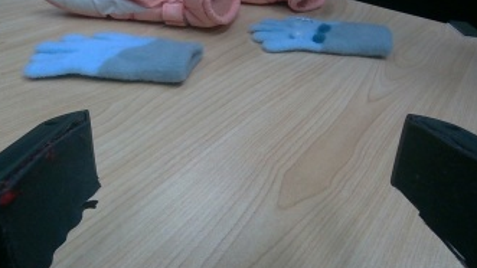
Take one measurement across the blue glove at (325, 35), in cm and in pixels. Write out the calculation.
True size: about 12.9 cm
Edge pixels: (252, 32), (390, 39)
Apparent size = sqrt((390 - 252)^2 + (39 - 32)^2) = 138 px
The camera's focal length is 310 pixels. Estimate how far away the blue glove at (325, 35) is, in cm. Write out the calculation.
Depth = focal length * true size / apparent size = 310 * 12.9 / 138 = 29.0 cm
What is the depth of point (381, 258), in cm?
13.3
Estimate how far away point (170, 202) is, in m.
0.152
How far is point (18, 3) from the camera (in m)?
0.368
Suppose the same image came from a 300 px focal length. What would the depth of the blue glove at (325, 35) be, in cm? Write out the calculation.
Depth = focal length * true size / apparent size = 300 * 12.9 / 138 = 28.0 cm
